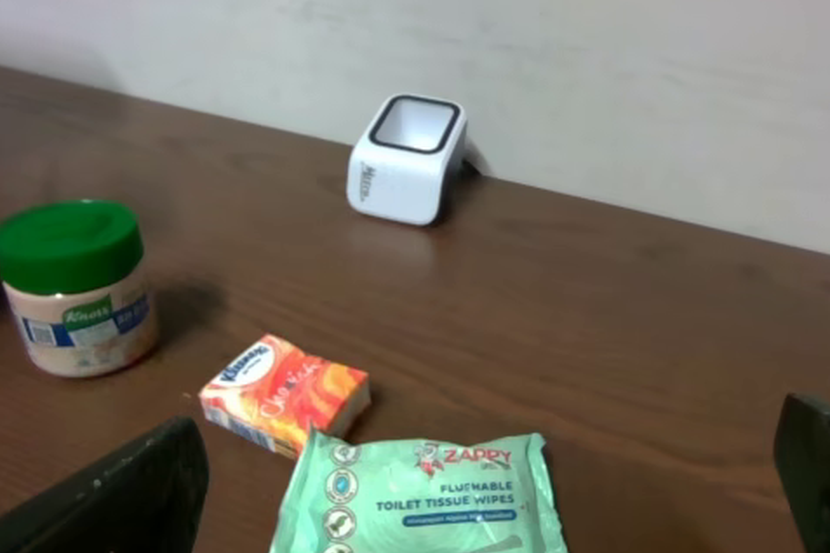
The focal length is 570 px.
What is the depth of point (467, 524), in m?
0.236
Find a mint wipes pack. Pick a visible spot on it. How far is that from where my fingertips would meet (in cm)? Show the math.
Where the fingertips would meet: pixel (477, 457), depth ≈ 9.5 cm
Mint wipes pack: pixel (416, 501), depth ≈ 24.1 cm
Forward = object depth - fingertip depth = 24.1 - 9.5 = 14.6 cm
Right of the fingertips ≈ -2.6 cm
Down from the fingertips ≈ 7.3 cm
Straight-line distance = √(forward² + right² + down²) = √(14.6² + (-2.6)² + 7.3²) = 16.5 cm
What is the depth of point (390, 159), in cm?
49.5
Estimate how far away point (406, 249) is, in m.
0.482
